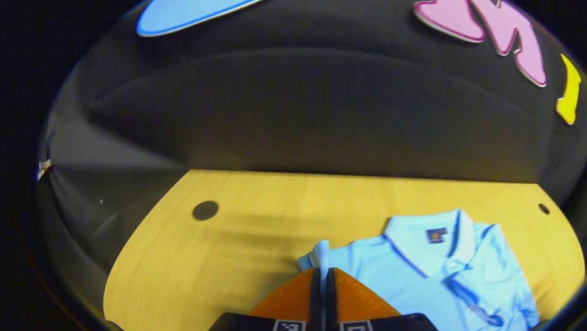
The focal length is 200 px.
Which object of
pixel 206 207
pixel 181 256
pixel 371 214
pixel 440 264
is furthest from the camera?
pixel 206 207

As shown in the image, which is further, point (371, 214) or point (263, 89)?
point (371, 214)

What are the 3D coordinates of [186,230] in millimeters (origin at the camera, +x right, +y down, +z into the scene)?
(-177, 108, 264)

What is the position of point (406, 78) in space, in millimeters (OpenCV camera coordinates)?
(134, -131, 196)

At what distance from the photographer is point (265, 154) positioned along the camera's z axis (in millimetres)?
348

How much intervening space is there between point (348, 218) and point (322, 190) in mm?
82

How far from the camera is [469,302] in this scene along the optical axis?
0.316 feet

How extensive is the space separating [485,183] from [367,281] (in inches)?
16.54

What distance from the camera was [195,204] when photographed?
0.320 m

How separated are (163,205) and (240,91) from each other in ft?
0.947

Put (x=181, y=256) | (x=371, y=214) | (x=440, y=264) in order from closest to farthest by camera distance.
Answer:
1. (x=440, y=264)
2. (x=181, y=256)
3. (x=371, y=214)

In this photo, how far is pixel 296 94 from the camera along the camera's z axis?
24.5 cm

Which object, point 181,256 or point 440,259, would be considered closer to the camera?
point 440,259

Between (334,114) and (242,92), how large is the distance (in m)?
0.133

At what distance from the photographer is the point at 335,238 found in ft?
0.786

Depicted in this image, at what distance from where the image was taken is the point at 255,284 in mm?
183

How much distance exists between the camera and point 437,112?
21.9 centimetres

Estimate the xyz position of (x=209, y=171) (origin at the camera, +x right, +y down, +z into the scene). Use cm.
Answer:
(-19.0, 1.2, 41.2)

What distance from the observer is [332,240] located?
0.776 feet

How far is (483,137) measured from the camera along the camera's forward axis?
221mm

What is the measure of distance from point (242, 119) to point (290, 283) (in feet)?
0.845

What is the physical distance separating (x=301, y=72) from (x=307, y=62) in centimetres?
1.8
